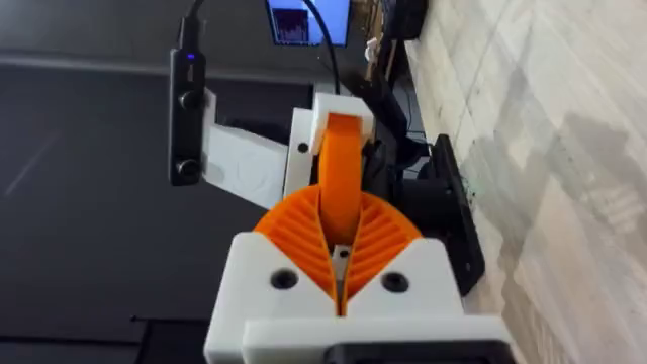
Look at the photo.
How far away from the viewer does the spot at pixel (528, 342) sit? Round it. 0.3 metres
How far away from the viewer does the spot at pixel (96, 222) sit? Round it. 2.5 metres
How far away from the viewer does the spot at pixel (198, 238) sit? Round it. 2.4 metres
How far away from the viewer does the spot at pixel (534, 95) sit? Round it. 0.3 metres
